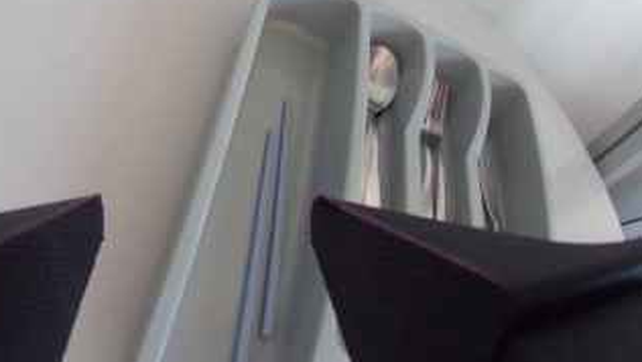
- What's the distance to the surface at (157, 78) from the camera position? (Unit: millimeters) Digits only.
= 306
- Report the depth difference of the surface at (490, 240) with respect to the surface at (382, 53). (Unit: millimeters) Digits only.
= -315
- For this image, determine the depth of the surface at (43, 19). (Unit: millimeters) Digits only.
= 280
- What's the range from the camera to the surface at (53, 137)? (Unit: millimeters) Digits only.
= 249
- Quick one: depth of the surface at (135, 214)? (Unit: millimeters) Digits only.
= 255
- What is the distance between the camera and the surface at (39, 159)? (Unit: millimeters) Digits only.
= 238
